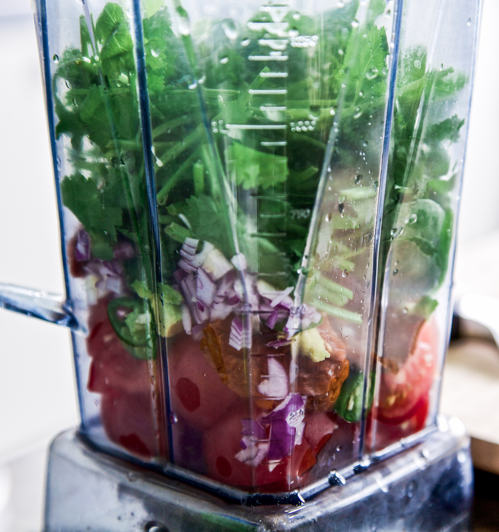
From end to end, how long is the cilantro leaf near (90,207)? 25mm
How much is the width of the tomato near (263,471)? 35mm
Please work out how wide the chopped red onion near (285,427) is. 13mm
distance camera the tomato near (263,471) 259mm
Measure longest side of the chopped red onion near (285,427). 20mm
What's the camera depth reading for the chopped red onion near (285,427)? 254mm
